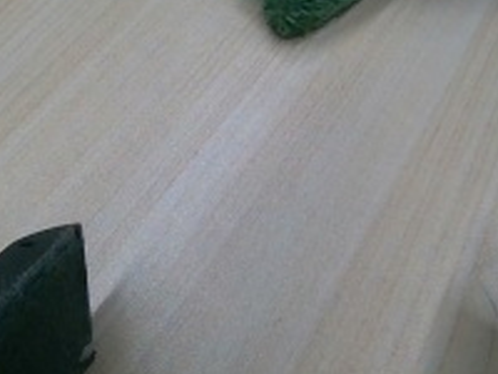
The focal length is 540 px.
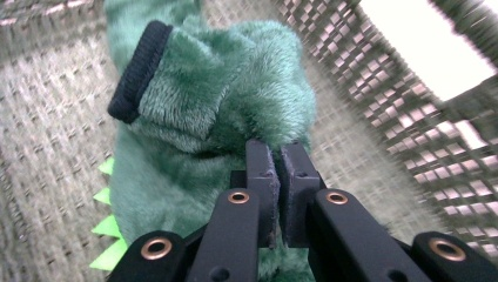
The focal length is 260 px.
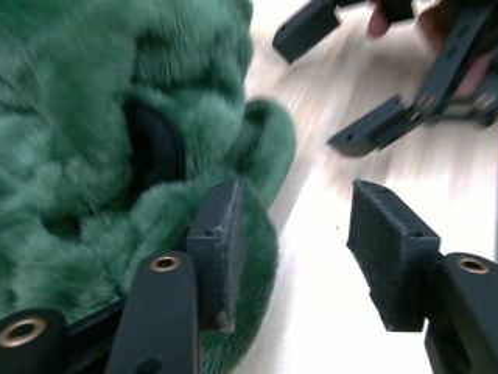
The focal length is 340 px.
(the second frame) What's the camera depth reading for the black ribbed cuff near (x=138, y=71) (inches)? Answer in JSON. {"estimate_in": 5}
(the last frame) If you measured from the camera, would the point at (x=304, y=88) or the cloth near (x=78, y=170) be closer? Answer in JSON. {"estimate": "cloth near (x=78, y=170)"}
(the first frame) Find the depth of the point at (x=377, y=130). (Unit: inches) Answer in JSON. {"estimate_in": 5}
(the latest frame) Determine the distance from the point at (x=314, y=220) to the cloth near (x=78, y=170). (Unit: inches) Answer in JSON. {"estimate_in": 4}
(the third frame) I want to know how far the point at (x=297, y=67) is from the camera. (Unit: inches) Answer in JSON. {"estimate_in": 9}
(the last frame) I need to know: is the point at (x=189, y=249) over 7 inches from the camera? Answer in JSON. {"estimate": false}
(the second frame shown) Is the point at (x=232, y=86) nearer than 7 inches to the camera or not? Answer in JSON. {"estimate": true}
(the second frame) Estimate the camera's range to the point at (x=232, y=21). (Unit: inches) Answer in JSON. {"estimate_in": 9}
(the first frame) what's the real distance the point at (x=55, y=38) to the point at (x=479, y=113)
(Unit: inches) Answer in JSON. {"estimate_in": 4}
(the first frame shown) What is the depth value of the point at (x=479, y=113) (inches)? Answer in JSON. {"estimate_in": 5}
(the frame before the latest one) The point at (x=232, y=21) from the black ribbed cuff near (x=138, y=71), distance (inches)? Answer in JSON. {"estimate_in": 6}
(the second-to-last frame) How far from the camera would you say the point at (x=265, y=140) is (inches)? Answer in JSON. {"estimate_in": 4}
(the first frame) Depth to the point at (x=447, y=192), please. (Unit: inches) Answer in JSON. {"estimate_in": 5}
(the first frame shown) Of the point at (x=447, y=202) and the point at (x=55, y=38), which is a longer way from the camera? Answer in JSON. {"estimate": "point at (x=55, y=38)"}
